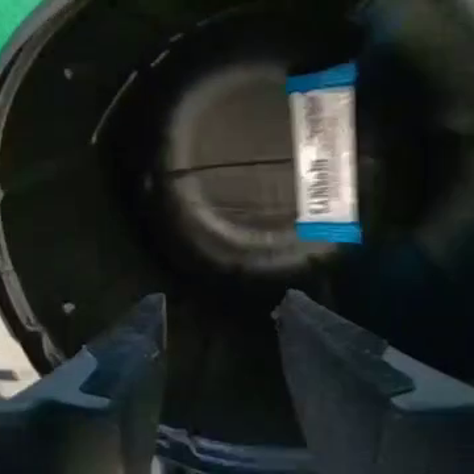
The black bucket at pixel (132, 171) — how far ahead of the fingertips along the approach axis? The along-axis distance from the fingertips to the black bucket at pixel (132, 171) works out to 133 mm.
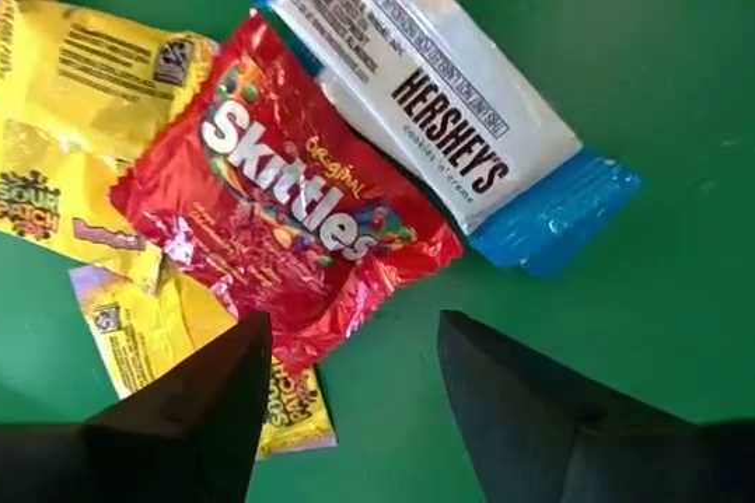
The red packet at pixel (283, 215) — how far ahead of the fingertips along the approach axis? The along-axis distance from the fingertips to the red packet at pixel (283, 215) works out to 20 mm.
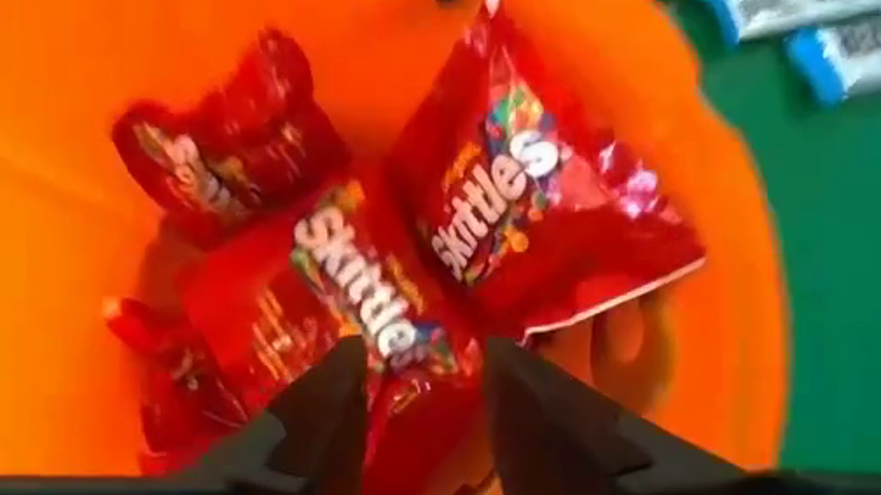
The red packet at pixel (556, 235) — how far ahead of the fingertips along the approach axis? The along-axis distance from the fingertips to the red packet at pixel (556, 235) works out to 27 mm.
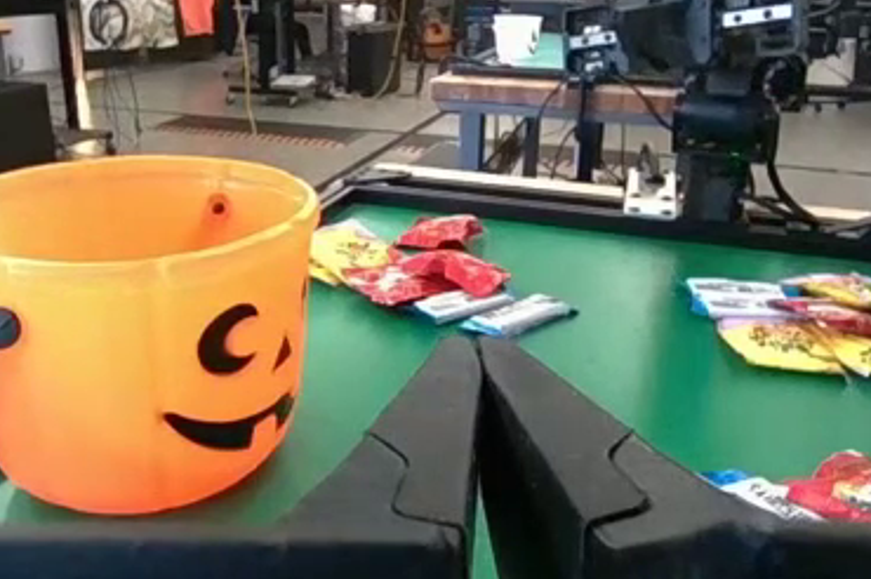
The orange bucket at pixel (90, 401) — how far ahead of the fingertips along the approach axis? The along-axis distance from the fingertips to the orange bucket at pixel (90, 401) works out to 164 mm.
